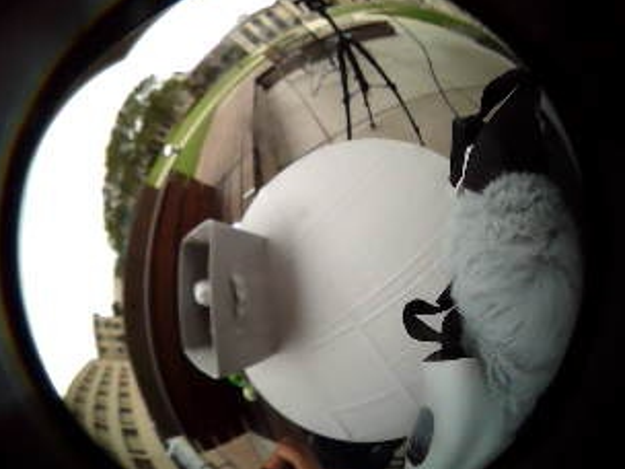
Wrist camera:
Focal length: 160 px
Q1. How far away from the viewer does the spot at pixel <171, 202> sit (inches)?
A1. 37.7in

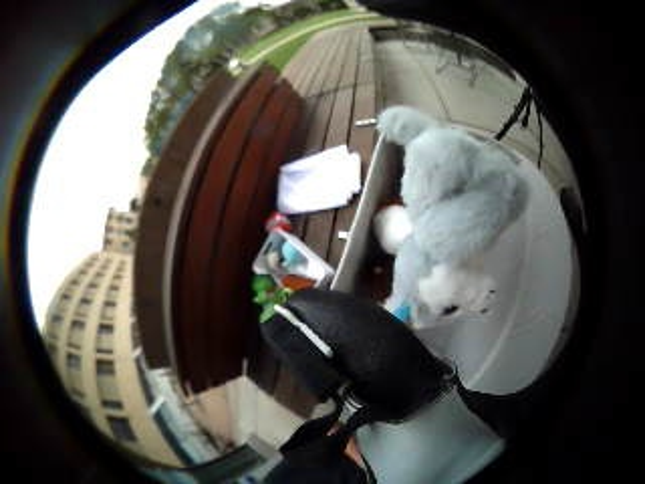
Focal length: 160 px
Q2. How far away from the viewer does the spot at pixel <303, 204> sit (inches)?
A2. 33.9in

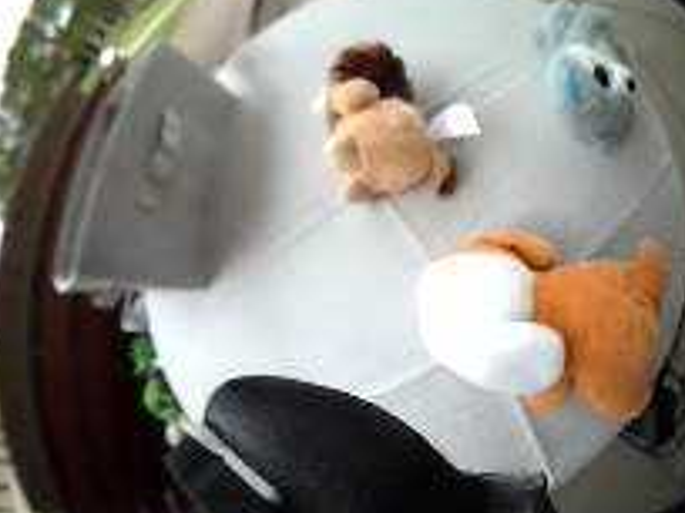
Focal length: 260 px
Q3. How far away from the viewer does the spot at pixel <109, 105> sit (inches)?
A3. 12.1in

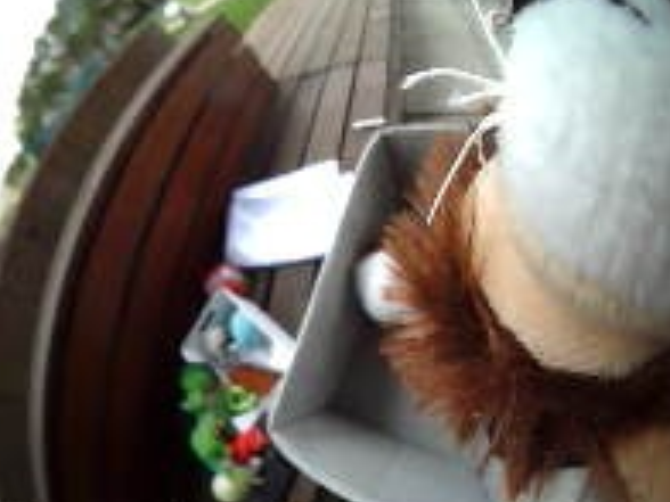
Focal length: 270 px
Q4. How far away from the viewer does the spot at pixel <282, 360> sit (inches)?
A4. 29.5in

